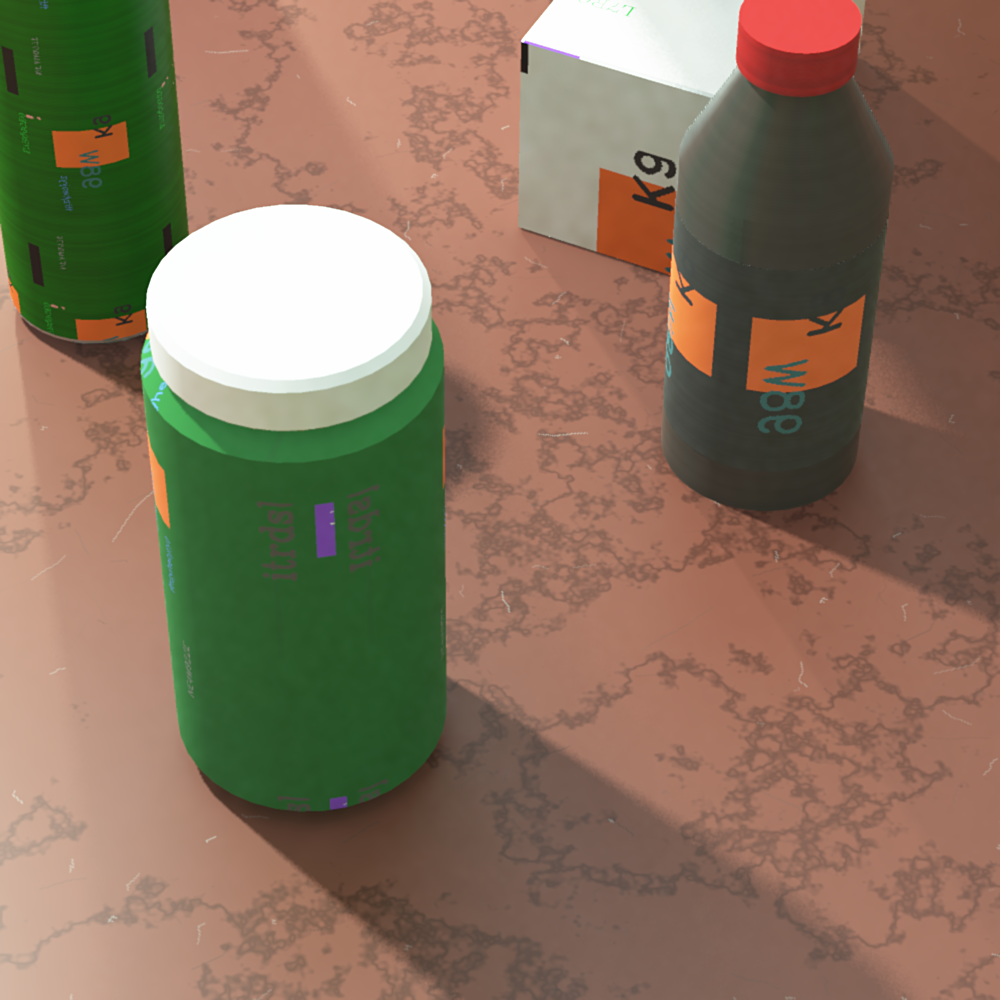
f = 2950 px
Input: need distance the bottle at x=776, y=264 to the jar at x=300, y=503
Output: about 6.3 inches
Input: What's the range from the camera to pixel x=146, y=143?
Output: about 31.6 inches
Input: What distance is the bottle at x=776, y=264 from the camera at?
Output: about 29.2 inches
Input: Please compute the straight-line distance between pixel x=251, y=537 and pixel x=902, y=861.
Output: about 7.2 inches
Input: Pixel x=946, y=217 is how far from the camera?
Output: about 35.1 inches
